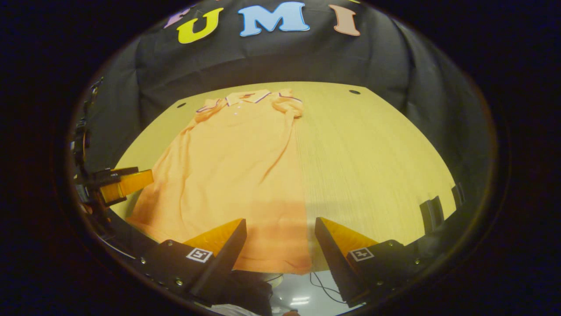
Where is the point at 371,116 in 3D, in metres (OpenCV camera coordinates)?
(0.281, -0.161, 0.351)

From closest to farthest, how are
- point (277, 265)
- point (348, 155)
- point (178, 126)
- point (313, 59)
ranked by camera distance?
point (277, 265) < point (348, 155) < point (178, 126) < point (313, 59)

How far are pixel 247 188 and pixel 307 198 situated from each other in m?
0.09

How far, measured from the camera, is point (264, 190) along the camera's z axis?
20.9 cm

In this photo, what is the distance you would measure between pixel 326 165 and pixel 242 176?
0.14 m

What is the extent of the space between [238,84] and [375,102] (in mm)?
685

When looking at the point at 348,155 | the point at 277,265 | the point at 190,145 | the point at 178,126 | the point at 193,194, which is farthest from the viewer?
the point at 178,126

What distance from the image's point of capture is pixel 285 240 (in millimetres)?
156

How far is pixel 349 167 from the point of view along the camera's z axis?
0.756ft

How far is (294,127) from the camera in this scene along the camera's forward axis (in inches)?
12.33

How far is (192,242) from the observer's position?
0.08m

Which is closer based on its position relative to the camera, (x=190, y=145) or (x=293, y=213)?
(x=293, y=213)

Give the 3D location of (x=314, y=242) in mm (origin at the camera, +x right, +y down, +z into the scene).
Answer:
(44, 120, 151)

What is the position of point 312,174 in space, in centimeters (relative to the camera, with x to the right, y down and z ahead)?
(5.2, 2.4, 22.6)

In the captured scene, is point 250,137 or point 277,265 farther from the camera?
point 250,137

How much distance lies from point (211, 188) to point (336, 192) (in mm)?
205

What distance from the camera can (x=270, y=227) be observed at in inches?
6.65

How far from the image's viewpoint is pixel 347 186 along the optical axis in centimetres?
20.5

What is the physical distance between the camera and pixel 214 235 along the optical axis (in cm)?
9.8

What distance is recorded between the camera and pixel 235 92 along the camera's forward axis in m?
0.49

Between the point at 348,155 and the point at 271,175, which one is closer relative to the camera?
the point at 271,175

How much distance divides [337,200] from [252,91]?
528 millimetres

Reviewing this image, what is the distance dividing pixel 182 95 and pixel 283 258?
1.02 metres
